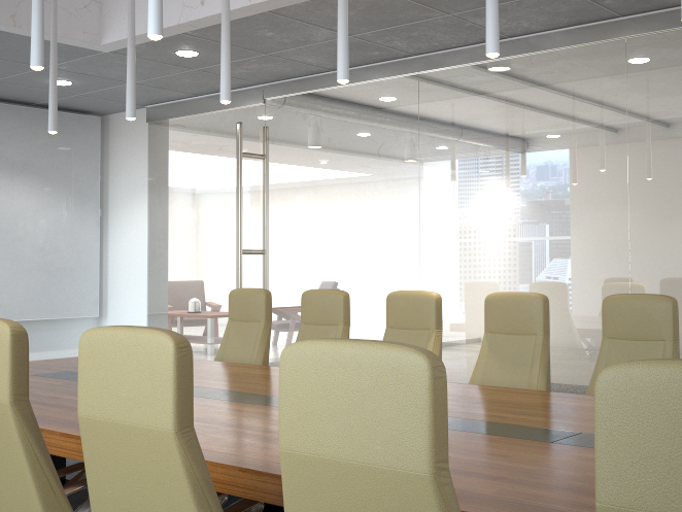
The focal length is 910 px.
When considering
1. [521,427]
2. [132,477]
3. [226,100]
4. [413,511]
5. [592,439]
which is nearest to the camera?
[413,511]

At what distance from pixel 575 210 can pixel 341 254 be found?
2.51 m

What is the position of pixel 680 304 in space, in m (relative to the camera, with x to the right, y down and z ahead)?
(2.53, 0.36, 6.74)

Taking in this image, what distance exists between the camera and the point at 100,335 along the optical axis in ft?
8.49

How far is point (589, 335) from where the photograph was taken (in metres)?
7.22

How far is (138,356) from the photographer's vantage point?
2.47 meters

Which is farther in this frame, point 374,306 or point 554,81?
point 374,306

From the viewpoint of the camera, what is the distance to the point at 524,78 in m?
7.61

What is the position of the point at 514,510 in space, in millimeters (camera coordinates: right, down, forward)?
(477, 698, 2524)

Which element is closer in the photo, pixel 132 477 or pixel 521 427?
pixel 132 477

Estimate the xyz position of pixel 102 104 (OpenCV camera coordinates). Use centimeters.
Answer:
(-282, -179, 1082)

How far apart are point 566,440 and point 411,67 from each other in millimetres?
5422

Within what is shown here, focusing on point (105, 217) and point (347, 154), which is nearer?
point (347, 154)

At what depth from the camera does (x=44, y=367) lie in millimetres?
6323

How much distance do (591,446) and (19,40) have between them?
625cm

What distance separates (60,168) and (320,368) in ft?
31.5

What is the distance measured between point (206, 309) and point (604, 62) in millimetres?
5182

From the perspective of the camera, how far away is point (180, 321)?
1051cm

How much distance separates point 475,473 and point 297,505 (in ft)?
3.33

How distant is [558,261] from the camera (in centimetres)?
740

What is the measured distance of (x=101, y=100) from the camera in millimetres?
10554

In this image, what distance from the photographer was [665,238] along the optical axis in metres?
6.82

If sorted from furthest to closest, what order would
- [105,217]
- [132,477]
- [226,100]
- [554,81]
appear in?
[105,217] > [554,81] > [226,100] > [132,477]
